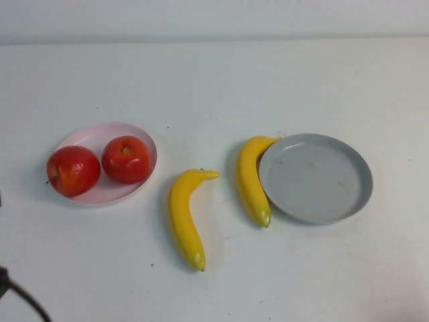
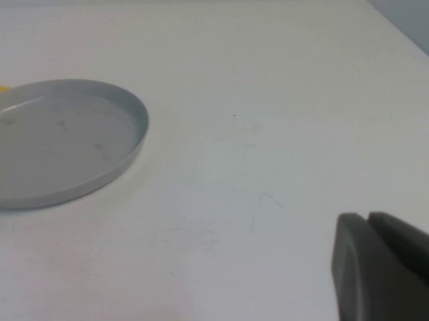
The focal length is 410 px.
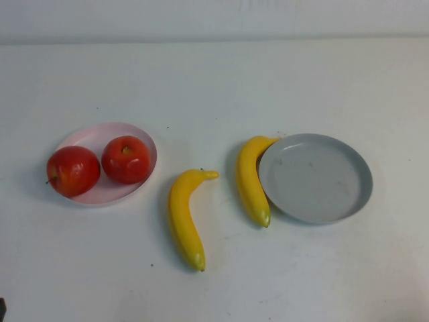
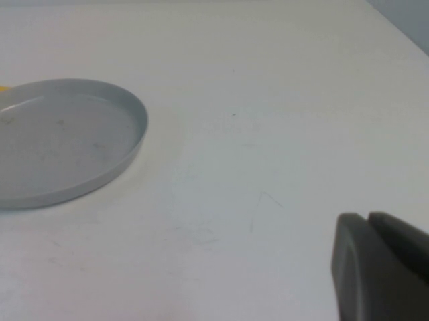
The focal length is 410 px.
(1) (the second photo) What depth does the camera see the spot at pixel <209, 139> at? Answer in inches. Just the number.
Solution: 15.9
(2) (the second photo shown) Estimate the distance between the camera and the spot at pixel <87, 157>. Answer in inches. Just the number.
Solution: 14.8
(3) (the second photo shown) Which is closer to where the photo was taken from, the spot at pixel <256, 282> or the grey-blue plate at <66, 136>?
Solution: spot at pixel <256, 282>
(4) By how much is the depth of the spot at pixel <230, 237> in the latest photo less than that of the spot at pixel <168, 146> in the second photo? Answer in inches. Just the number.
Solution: 3.6
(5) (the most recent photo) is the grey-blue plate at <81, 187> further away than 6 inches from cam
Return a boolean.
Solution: True
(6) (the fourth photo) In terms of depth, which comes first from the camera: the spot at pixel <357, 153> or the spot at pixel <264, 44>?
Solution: spot at pixel <357, 153>
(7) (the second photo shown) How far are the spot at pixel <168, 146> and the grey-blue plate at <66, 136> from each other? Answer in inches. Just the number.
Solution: 4.0
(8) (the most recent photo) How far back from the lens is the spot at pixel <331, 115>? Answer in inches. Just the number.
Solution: 17.5
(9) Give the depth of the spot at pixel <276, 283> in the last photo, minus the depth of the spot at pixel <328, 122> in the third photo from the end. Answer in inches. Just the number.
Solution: -6.4
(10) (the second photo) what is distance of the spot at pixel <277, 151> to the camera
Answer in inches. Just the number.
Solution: 15.4
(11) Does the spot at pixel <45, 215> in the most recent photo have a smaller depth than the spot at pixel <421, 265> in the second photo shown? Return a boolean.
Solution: False
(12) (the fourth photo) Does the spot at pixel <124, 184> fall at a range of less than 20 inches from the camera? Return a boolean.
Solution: True
